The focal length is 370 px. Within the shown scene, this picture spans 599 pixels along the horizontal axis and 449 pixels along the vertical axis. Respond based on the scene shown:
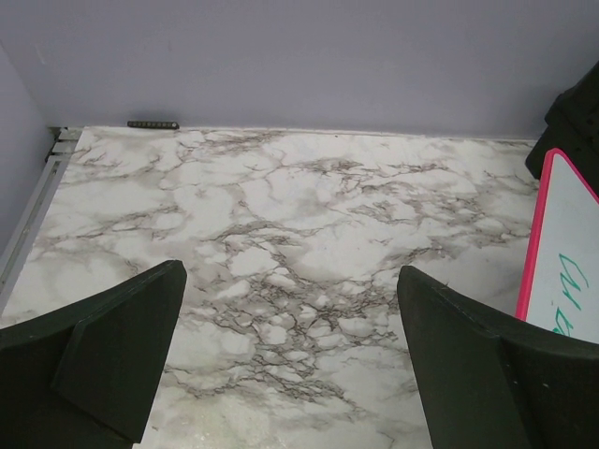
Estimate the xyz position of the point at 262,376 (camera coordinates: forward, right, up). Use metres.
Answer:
(0.377, -0.041, -0.152)

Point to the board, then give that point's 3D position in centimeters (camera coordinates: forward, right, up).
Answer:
[566,253], at (32.4, 23.7, -2.2)

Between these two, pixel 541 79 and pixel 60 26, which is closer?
pixel 60 26

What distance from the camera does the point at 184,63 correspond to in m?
0.519

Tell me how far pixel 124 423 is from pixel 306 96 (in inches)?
21.54

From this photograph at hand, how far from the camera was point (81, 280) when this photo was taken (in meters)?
0.419

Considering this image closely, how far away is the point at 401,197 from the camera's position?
0.547 m

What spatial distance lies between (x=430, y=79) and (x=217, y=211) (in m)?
0.383

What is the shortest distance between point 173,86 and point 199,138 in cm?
8.4

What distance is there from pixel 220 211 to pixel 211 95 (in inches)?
7.75

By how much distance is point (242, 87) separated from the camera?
55.7 cm

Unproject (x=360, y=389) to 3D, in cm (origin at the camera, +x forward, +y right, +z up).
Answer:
(37.8, 6.1, -16.7)

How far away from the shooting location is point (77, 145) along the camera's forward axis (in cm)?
54.8

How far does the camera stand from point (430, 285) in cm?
11.6

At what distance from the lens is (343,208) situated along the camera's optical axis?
52.3 centimetres

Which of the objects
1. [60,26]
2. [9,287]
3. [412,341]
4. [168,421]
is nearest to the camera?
[412,341]

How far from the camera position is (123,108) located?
1.872 feet

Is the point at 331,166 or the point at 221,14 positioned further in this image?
the point at 331,166
